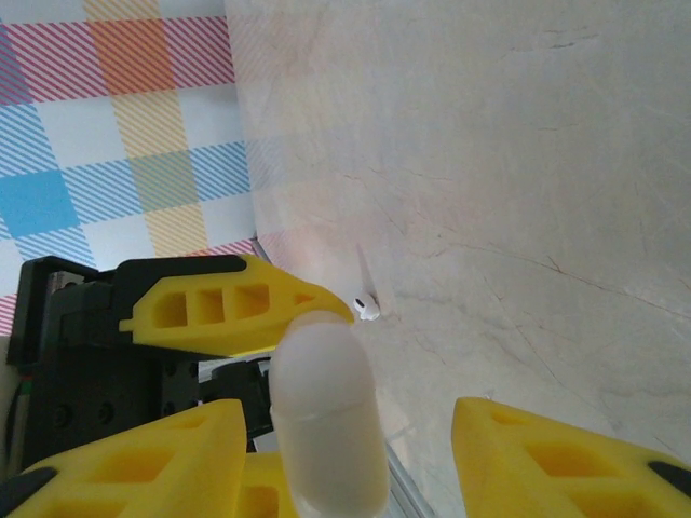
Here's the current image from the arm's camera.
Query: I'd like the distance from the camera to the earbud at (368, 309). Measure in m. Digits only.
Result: 0.324
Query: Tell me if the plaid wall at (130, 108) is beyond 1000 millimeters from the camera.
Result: No
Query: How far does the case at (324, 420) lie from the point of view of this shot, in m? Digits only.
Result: 0.090
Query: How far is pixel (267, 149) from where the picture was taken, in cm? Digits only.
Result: 51.2
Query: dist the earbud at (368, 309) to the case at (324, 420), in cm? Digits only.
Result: 23.5
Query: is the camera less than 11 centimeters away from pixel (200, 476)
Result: Yes
